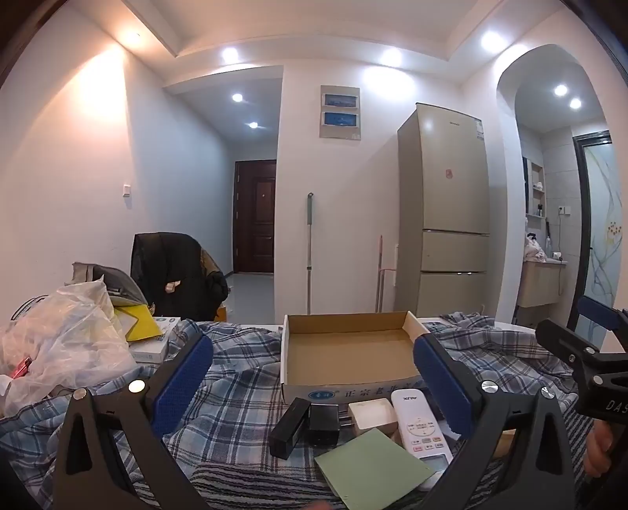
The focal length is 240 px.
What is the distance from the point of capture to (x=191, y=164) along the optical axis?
260.0 cm

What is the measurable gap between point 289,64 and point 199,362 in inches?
91.37

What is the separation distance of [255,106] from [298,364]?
3.144 metres

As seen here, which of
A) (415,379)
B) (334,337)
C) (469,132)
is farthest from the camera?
(469,132)

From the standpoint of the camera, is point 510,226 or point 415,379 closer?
point 415,379

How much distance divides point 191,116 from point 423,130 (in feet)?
8.923

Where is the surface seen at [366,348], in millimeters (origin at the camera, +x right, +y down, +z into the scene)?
(92, 145, 394)

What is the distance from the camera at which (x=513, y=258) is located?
53.82 inches

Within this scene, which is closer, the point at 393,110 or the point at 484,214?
the point at 484,214

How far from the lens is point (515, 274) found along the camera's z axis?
1386mm

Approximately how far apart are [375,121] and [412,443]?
79.49 inches

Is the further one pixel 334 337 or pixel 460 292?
pixel 460 292

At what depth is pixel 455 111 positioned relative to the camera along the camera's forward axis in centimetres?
114.6

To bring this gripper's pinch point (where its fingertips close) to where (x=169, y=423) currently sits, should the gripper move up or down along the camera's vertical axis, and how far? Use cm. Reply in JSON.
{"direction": "down", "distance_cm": 2.0}

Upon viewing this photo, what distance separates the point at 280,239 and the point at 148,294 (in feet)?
3.338

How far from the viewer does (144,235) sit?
1.225 metres

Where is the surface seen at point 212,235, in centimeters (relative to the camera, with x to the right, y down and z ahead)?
(-157.2, -45.2, 348.9)

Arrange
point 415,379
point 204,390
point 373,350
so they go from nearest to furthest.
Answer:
1. point 204,390
2. point 415,379
3. point 373,350

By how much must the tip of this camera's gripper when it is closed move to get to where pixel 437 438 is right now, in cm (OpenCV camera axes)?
(11.5, 12.7, 2.9)

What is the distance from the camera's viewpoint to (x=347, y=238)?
178.4cm

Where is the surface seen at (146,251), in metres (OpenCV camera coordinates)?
(-1.014, -0.082, 1.206)

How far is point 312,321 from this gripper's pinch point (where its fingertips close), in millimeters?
313

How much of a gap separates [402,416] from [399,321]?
10.42 inches

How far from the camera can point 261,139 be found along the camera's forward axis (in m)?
3.856

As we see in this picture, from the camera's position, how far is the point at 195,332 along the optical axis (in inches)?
16.04

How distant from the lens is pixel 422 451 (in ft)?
0.484

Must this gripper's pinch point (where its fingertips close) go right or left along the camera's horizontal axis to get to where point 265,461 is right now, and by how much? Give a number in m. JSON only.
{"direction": "left", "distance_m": 0.047}
